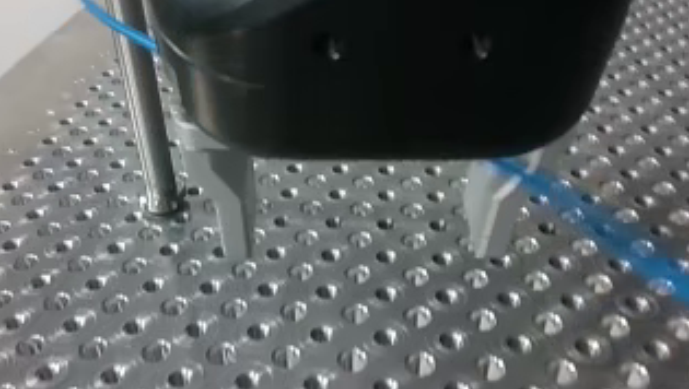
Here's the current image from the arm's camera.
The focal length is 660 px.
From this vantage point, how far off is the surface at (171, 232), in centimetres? 25.1 cm or so.
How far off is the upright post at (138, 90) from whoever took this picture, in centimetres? About 23.4 cm.
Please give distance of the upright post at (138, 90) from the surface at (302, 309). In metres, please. 0.097 m
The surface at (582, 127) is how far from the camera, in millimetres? 317 mm from the camera.
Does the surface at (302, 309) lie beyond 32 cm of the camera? Nope
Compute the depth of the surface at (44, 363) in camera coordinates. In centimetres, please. Roughly 19.7 cm from the viewpoint.
